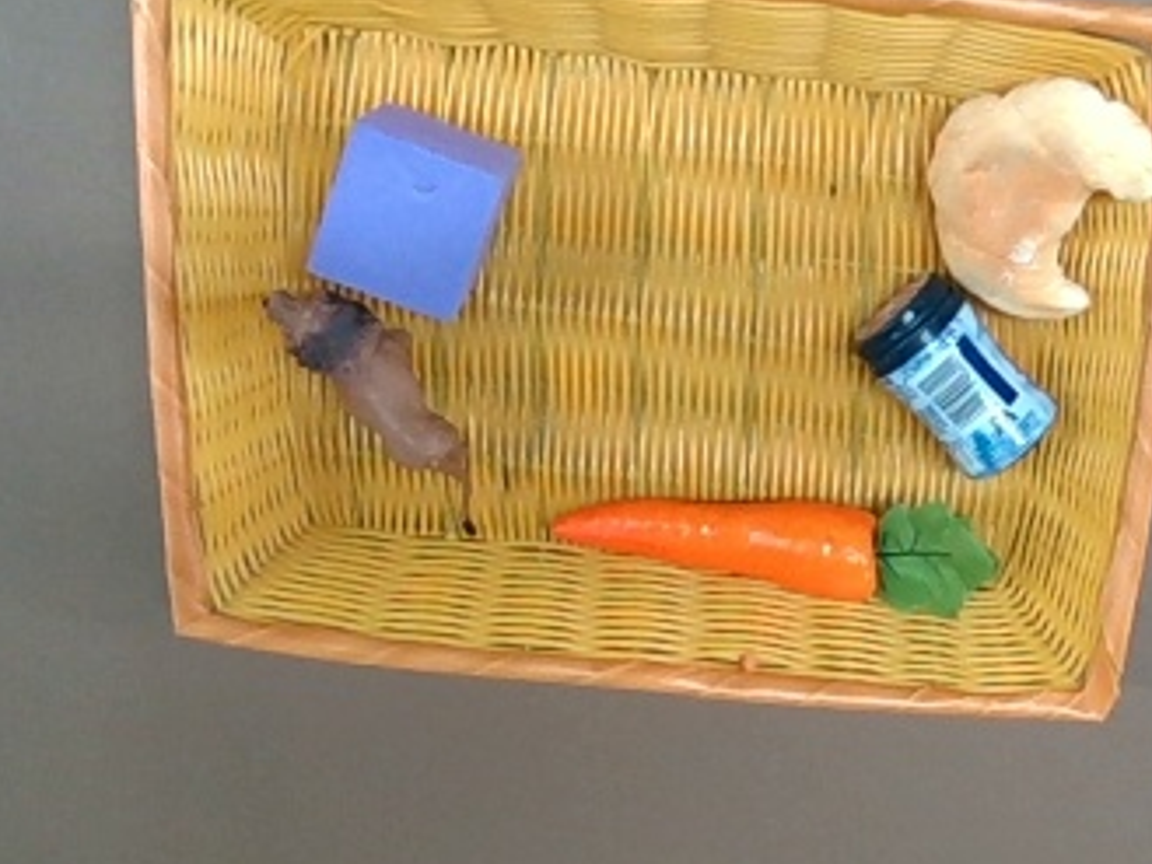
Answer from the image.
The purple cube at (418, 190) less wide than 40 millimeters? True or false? false
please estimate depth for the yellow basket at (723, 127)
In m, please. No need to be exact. I'd say 0.56 meters.
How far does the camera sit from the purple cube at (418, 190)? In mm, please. Somewhere near 508 millimeters.
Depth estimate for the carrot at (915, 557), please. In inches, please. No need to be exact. Estimated at 23 inches.
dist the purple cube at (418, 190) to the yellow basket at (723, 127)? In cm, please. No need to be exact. Close to 13 centimeters.
